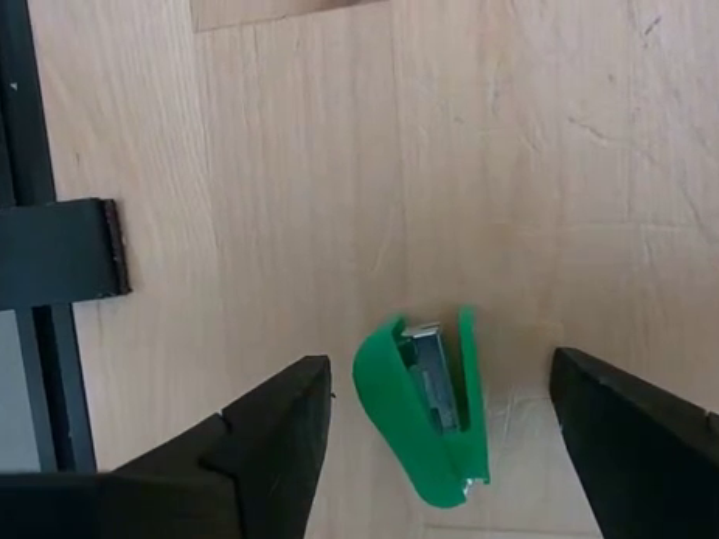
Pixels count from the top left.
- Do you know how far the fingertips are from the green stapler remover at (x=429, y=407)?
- 1.1 cm
